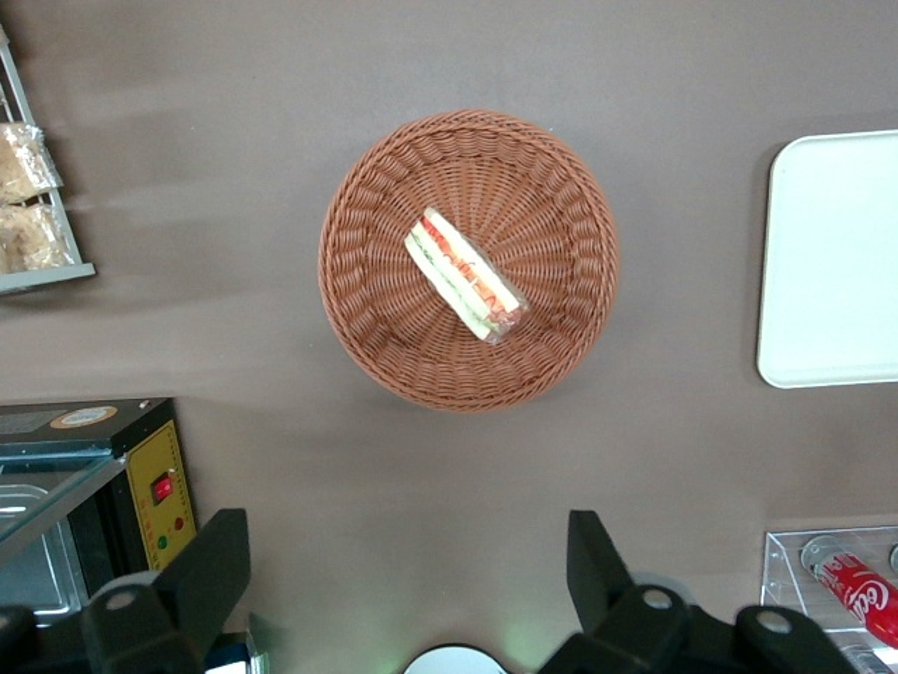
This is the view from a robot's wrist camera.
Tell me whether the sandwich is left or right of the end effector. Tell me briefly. Right, as far as I can tell.
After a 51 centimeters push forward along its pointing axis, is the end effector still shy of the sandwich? no
